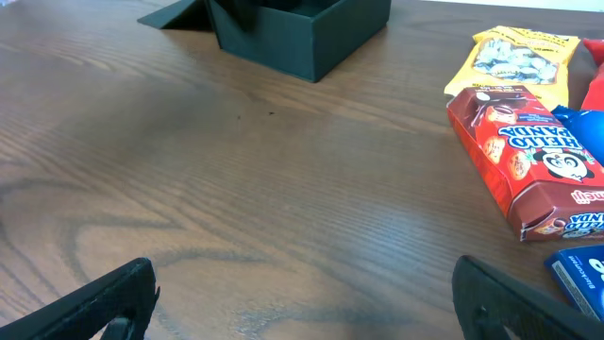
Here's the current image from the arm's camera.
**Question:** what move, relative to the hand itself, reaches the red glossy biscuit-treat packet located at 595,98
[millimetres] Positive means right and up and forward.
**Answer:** 279, 12, 220

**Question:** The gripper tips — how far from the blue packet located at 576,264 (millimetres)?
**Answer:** 198

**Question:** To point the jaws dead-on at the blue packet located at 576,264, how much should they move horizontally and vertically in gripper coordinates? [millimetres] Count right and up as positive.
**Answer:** 172, -62

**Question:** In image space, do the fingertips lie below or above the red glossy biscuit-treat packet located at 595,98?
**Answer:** below

